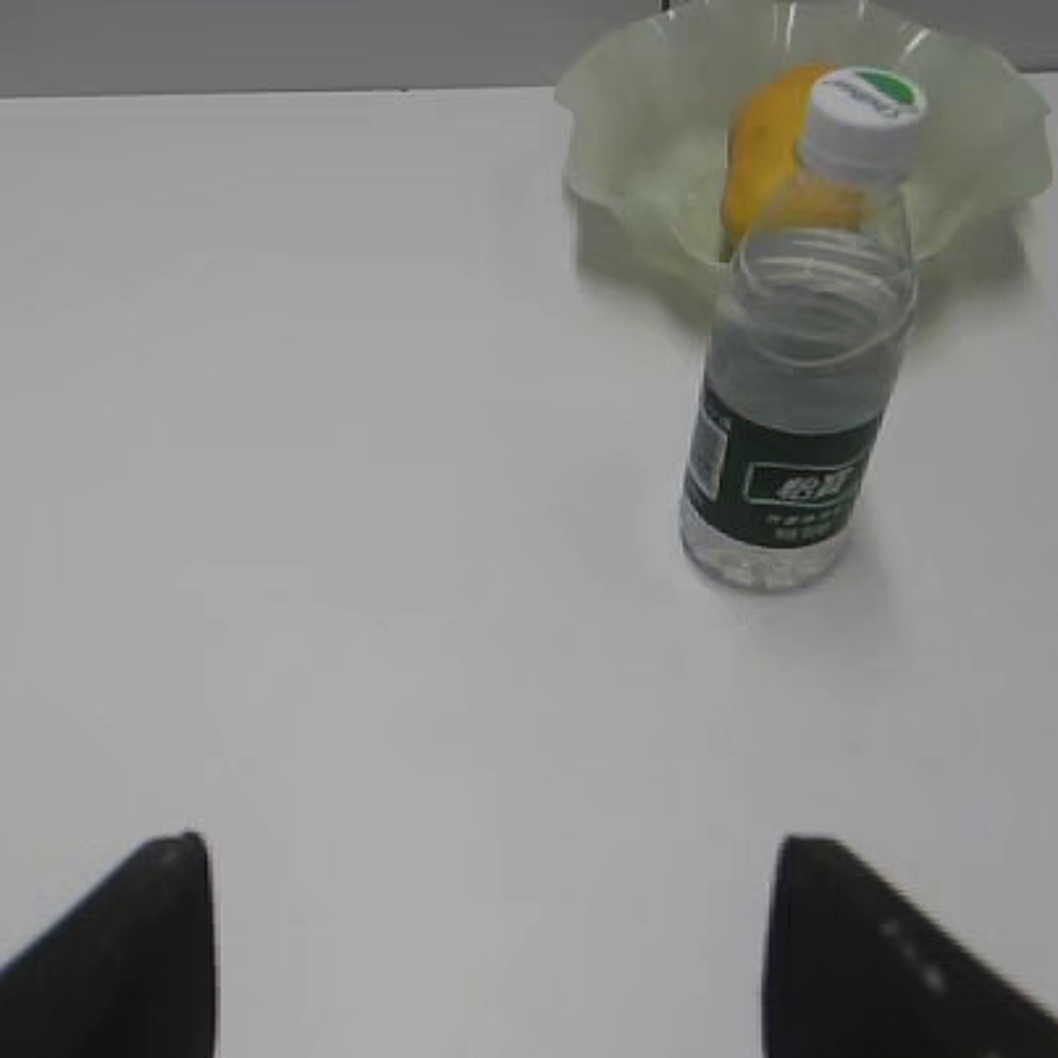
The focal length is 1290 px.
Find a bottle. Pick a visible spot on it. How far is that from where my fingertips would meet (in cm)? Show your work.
Where the fingertips would meet: at (486, 963), depth ~ 12.0 cm
Bottle: at (820, 287), depth ~ 36.2 cm
Ahead = object depth - fingertip depth = 36.2 - 12.0 = 24.2 cm
Right of the fingertips ~ 9.8 cm
Down from the fingertips ~ -11.8 cm
Distance = sqrt(ahead**2 + right**2 + down**2) = sqrt(24.2**2 + 9.8**2 + (-11.8)**2) = 28.7 cm
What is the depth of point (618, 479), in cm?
48.6
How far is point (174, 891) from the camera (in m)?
0.10
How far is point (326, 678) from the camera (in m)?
0.43
